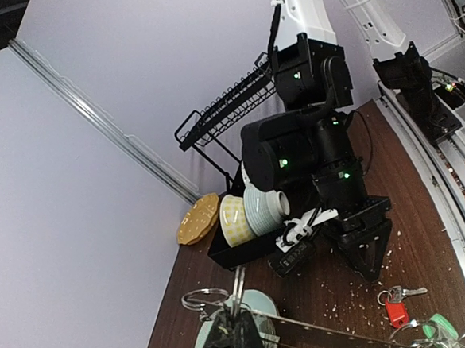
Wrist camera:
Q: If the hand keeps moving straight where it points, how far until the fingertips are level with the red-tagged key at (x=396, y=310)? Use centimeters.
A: About 11.4 centimeters, forward only.
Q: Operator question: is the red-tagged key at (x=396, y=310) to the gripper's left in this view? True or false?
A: False.
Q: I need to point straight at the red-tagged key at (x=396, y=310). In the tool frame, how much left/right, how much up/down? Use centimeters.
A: The gripper should go 20.0 centimeters right and 16.4 centimeters down.
